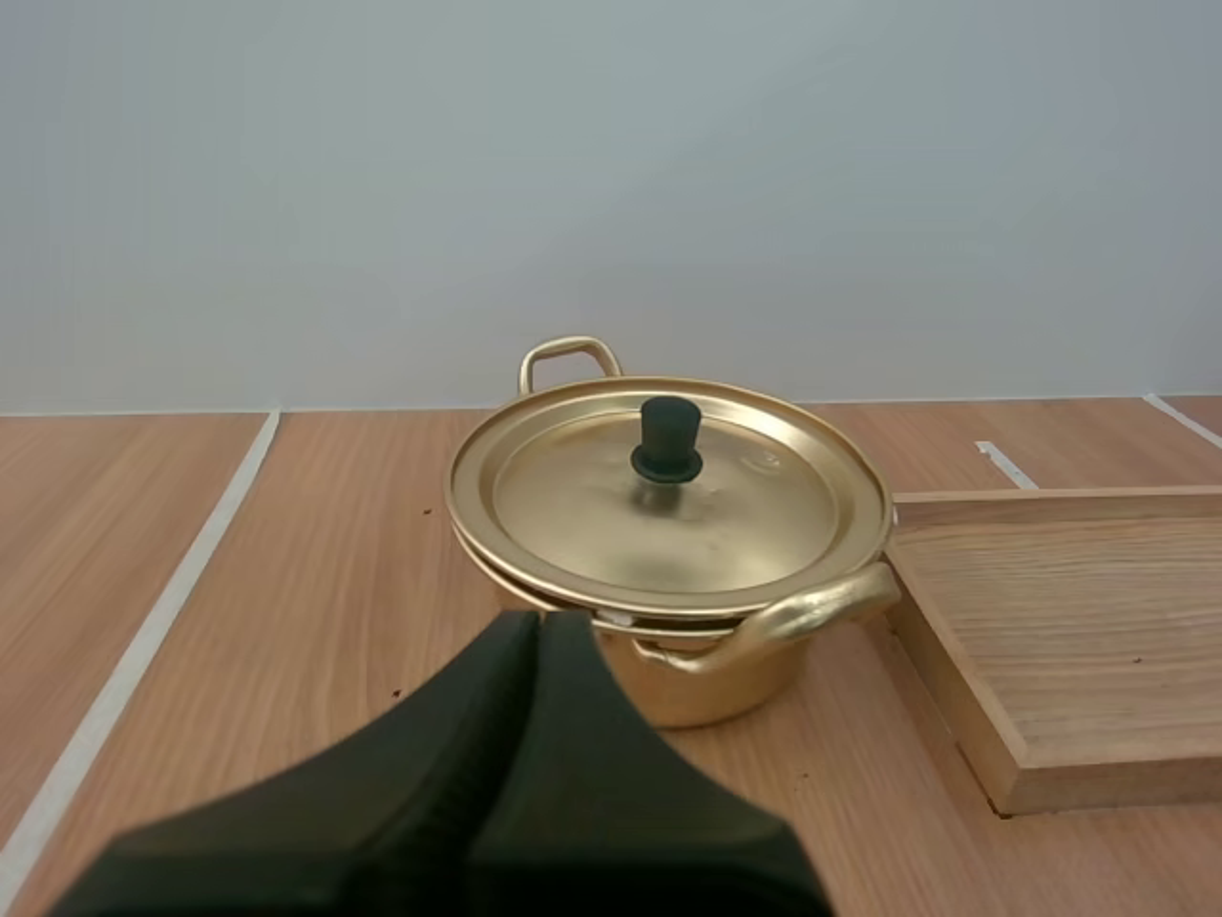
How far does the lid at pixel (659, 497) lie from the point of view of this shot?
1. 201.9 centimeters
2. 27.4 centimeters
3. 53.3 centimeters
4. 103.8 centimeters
2
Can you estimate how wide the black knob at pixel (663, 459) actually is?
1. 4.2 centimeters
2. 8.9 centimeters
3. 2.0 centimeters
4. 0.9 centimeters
3
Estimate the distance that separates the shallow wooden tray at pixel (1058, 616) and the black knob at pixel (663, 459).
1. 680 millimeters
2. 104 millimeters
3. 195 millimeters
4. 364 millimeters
3
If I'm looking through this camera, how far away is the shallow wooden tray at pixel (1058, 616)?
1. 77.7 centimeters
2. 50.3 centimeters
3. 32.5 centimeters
3
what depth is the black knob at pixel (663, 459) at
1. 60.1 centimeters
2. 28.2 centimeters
2
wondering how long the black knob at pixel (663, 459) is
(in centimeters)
3.2 centimeters
